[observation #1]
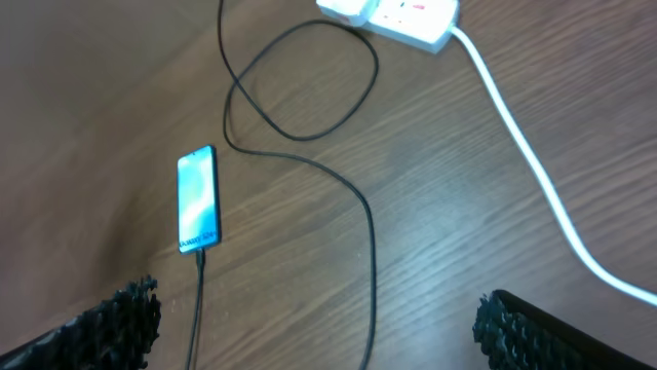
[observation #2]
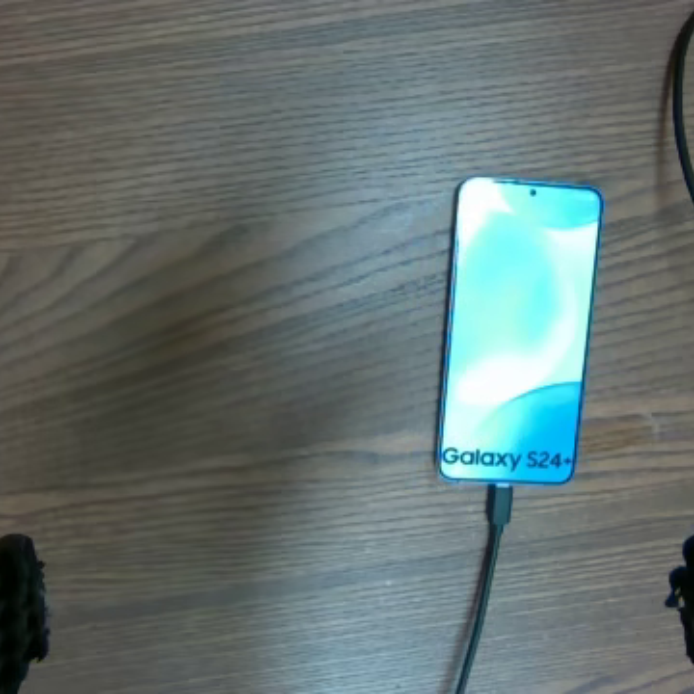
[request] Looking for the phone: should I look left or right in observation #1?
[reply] left
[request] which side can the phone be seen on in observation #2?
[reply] right
